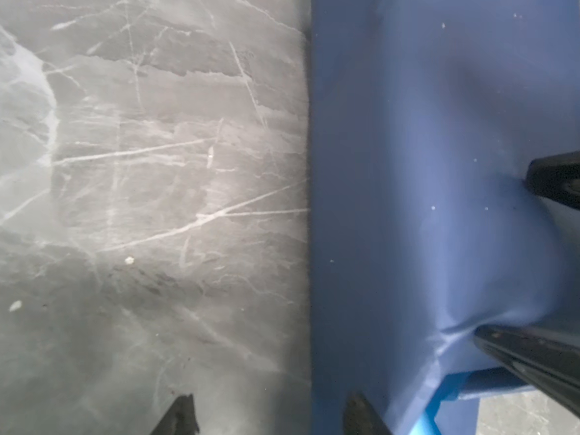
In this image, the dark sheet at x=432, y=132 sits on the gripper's right.
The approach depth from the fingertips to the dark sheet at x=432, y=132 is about 64 millimetres.
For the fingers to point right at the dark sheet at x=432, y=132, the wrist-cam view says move up.
